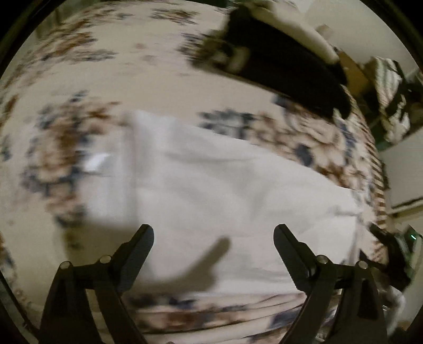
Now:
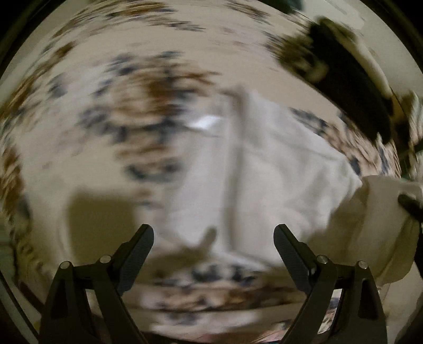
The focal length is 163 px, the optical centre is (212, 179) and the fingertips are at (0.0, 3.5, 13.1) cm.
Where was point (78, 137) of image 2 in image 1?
[22, 196]
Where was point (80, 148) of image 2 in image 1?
[26, 206]
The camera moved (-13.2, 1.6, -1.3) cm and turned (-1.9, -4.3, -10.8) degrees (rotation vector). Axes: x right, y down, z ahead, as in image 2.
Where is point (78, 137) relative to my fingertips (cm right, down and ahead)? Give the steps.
In image 1: (22, 196)
Lens distortion: too large to triangulate
Estimated depth ≈ 14.7 cm
Right of the camera ≈ -16.8 cm
Down from the camera ≈ -5.3 cm
From the fingertips = (right, down, depth) - fingertips = (-16.8, -5.3, 14.7) - (0.0, 3.5, 13.1) = (-16.8, -8.8, 1.6) cm
Between the fingers? no
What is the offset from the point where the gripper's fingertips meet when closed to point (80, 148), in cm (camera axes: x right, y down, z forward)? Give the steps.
In image 1: (26, 206)
Lens distortion: too large to triangulate
Estimated depth ≈ 14.5 cm
Right of the camera ≈ -16.0 cm
Down from the camera ≈ -3.7 cm
From the fingertips = (right, down, depth) - fingertips = (-16.0, -3.7, 14.5) - (0.0, 3.5, 13.1) = (-16.0, -7.2, 1.4) cm
Between the fingers? no
